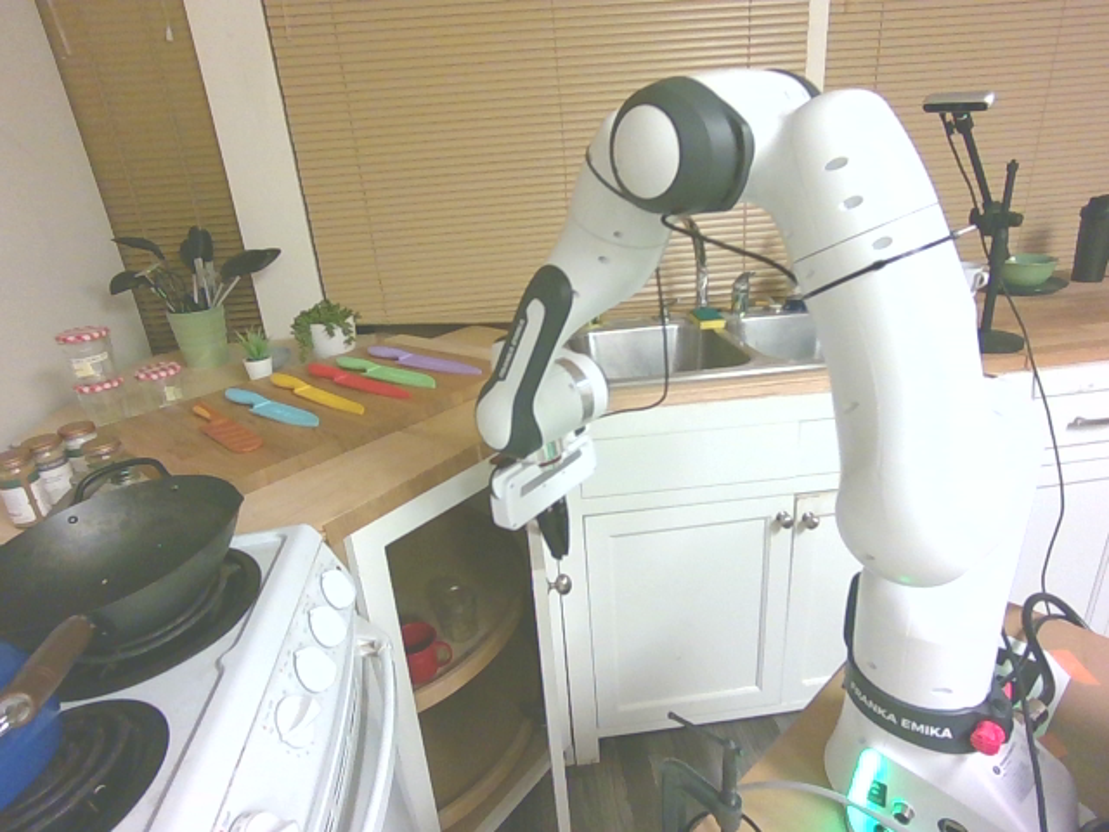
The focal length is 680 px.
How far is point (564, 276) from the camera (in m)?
0.707
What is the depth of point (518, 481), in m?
0.941
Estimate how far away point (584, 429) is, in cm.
102.0
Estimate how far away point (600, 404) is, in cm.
88.0
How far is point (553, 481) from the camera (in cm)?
99.5
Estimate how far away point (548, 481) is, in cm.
98.7
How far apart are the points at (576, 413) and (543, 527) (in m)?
0.242
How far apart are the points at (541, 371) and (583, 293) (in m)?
0.100
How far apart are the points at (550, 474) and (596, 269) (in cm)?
37.8
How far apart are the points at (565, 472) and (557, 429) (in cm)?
19.3
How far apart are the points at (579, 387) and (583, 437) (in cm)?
18.9
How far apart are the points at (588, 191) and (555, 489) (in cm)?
46.7
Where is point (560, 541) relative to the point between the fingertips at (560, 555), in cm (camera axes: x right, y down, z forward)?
0.0, -2.5, -2.0
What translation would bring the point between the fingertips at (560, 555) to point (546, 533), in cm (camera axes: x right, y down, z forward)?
-2.1, -3.9, -2.6
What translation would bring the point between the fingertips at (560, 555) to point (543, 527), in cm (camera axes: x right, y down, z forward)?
-2.6, -4.7, -2.8
